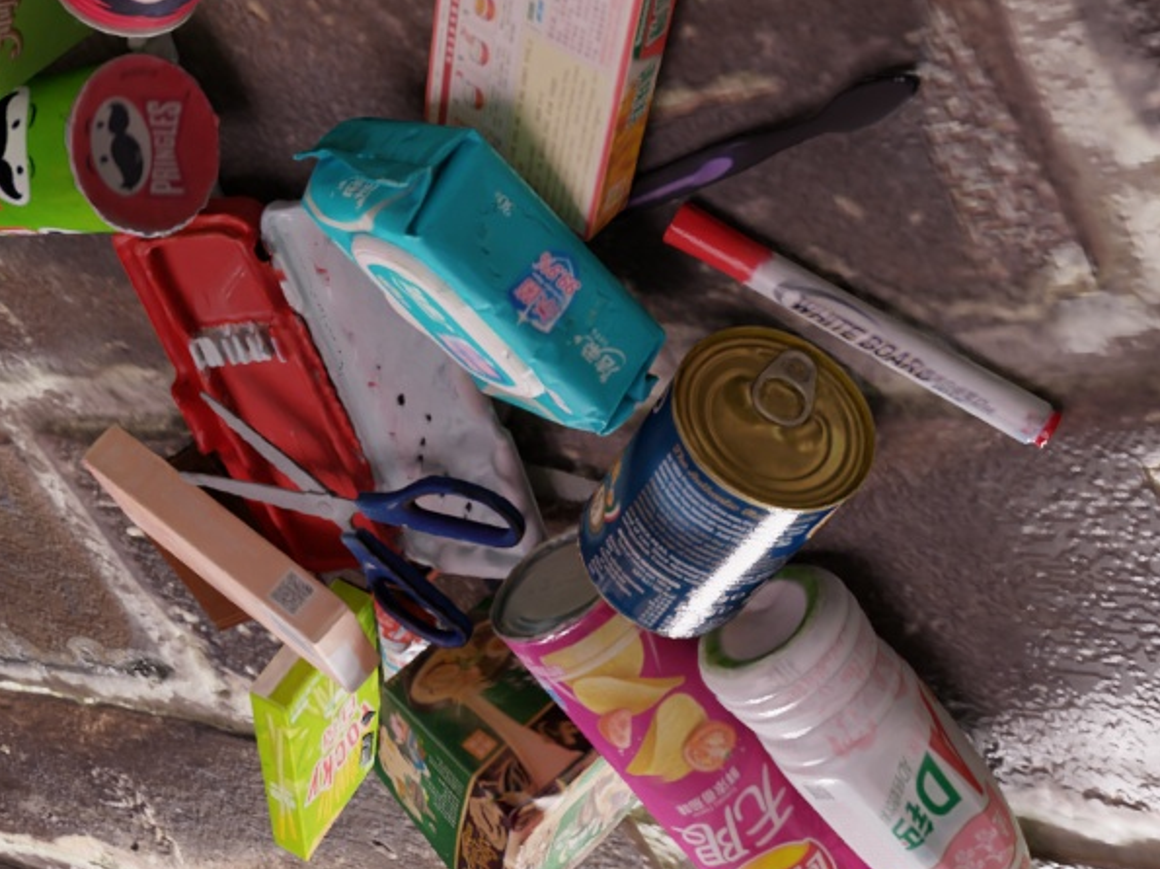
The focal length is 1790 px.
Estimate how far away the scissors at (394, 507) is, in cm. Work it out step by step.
Edges: (205, 396), (500, 549)
Physical span across the line of sight ≈ 14.6 cm
Apparent span = sqrt((500 - 205)^2 + (549 - 396)^2) = 332 px
Depth = focal length * physical span / apparent span = 1790 * 14.6 / 332 = 78.7 cm
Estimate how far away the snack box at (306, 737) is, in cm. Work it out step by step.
Edges: (343, 580), (302, 859)
Physical span across the line of sight ≈ 15.4 cm
Apparent span = sqrt((343 - 302)^2 + (859 - 580)^2) = 282 px
Depth = focal length * physical span / apparent span = 1790 * 15.4 / 282 = 97.8 cm
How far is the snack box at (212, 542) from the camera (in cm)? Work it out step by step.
Edges: (91, 446), (375, 667)
Physical span across the line of sight ≈ 17.5 cm
Apparent span = sqrt((375 - 91)^2 + (667 - 446)^2) = 360 px
Depth = focal length * physical span / apparent span = 1790 * 17.5 / 360 = 87.0 cm
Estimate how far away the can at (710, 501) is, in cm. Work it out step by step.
Edges: (819, 348), (635, 622)
Physical span across the line of sight ≈ 12.4 cm
Apparent span = sqrt((819 - 635)^2 + (622 - 348)^2) = 330 px
Depth = focal length * physical span / apparent span = 1790 * 12.4 / 330 = 67.3 cm
